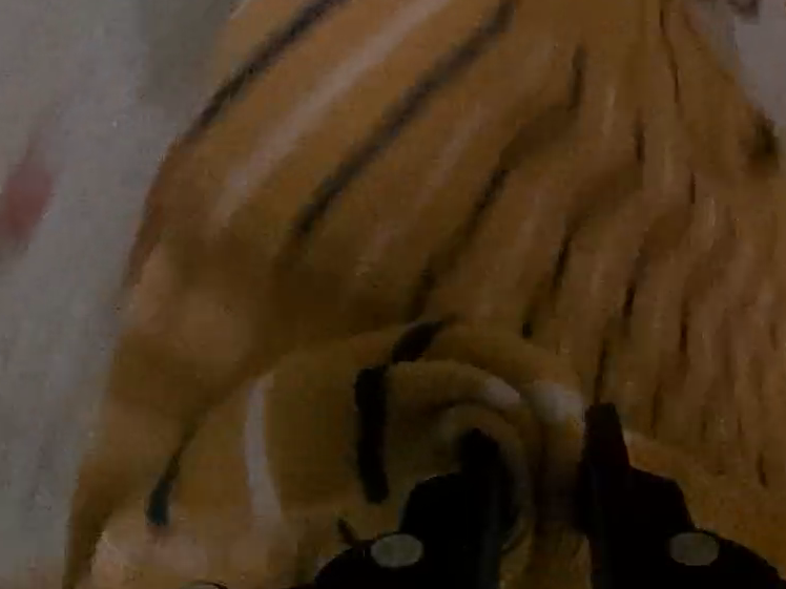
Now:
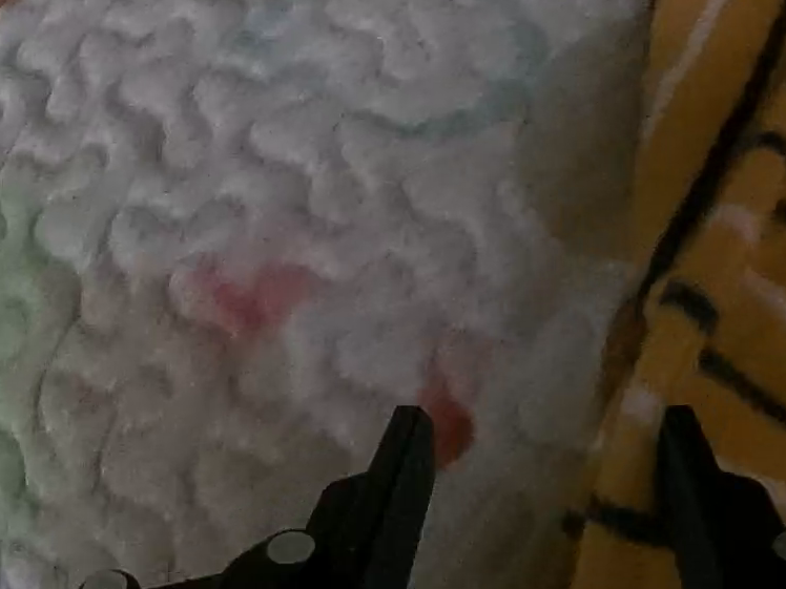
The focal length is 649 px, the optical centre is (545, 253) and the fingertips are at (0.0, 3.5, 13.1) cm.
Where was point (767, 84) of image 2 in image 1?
[340, 0]
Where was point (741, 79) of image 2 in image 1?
out of view
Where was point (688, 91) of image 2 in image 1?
out of view
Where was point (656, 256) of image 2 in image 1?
[198, 120]
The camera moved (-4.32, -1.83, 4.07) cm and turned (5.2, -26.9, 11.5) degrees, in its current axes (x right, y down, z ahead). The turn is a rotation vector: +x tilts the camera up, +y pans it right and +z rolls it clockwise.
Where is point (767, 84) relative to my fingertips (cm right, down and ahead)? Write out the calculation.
Same point in image 1: (340, 0)
Lens distortion: too large to triangulate
Estimated depth ≈ 17.6 cm
Right of the camera ≈ 6.4 cm
Down from the camera ≈ -4.9 cm
From the fingertips = (right, down, depth) - fingertips = (6.4, -4.9, 17.6) - (0.0, 3.5, 13.1) = (6.4, -8.4, 4.5) cm
Between the fingers? no
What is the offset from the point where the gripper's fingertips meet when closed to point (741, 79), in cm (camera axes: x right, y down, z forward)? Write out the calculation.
Same point in image 1: out of view, so can't triangulate
Estimated depth ≈ 17.5 cm
Right of the camera ≈ 5.6 cm
Down from the camera ≈ -5.0 cm
From the fingertips = (right, down, depth) - fingertips = (5.6, -5.0, 17.5) - (0.0, 3.5, 13.1) = (5.6, -8.5, 4.4) cm
Between the fingers? no
